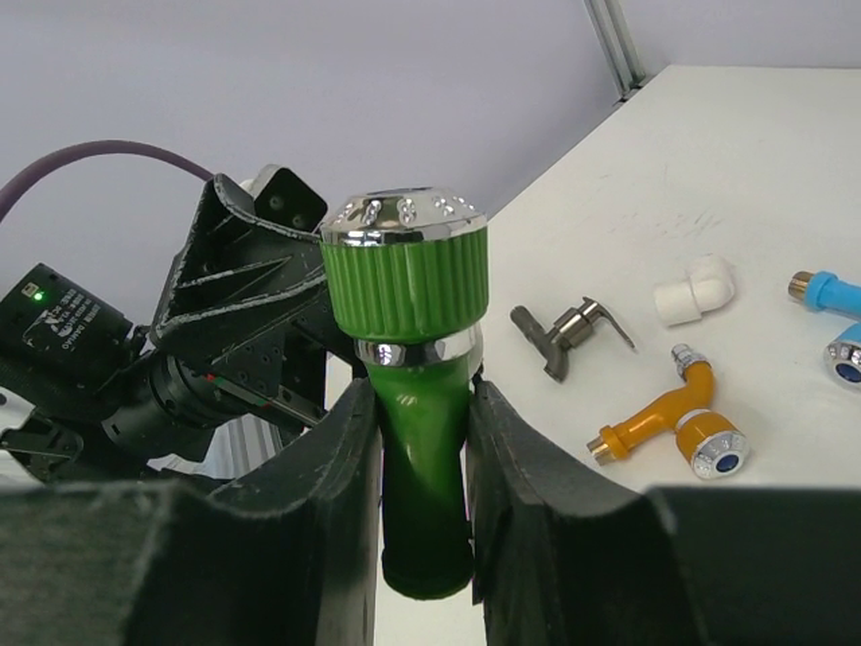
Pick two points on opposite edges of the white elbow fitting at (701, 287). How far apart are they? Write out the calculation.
Real span ≈ 6.6 cm
Endpoints: (658, 312), (732, 270)
Apparent span = √((732 − 658)² + (312 − 270)²) = 85 px
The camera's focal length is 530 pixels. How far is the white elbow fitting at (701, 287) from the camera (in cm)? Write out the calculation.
Depth = focal length × real span ÷ apparent span = 530 × 6.6 ÷ 85 = 41.2 cm
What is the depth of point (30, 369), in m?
0.24
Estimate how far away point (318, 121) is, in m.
0.65
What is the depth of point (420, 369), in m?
0.11
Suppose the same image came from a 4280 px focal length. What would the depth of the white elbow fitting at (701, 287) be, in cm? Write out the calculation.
Depth = focal length × real span ÷ apparent span = 4280 × 6.6 ÷ 85 = 332.3 cm
